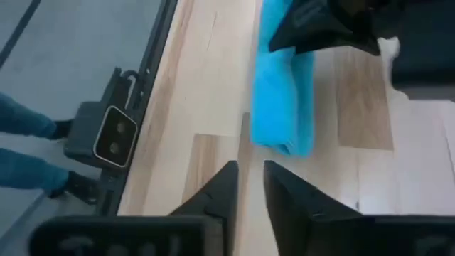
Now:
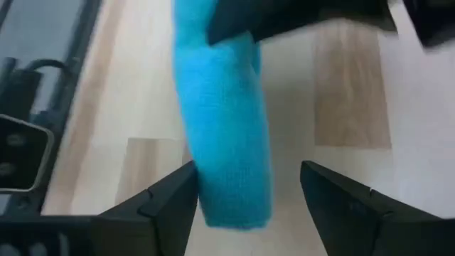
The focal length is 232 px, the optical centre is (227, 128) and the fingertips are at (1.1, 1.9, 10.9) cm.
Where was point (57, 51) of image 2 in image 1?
[133, 64]
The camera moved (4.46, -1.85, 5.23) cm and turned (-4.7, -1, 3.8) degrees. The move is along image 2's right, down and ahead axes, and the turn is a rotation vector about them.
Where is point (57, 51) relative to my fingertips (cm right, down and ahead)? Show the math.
Match in image 1: (133, 64)
Lens distortion: small
Corrected for the turn = (133, 64) rotated by (4.7, 1, -3.8) degrees = (131, 50)
Parallax in x = 131 - 57 = 74 px
Pixels from centre = 131 - 227 = -96 px
Depth = (focal length * move right - pixels from centre * move ahead) / parallax = (232 * 4.46 - (-96) * 5.23) / 74 = (1034.72 - (-502.08)) / 74 = 1536.8 / 74 = 20.8 cm
Right of the camera ≈ -15.5 cm
Down from the camera ≈ -7.0 cm
Offset = (right, down, depth) - fingertips = (-15.5, -7.0, 20.8) - (1.1, 1.9, 10.9) = (-16.6, -8.9, 9.9) cm
Between the fingers? no
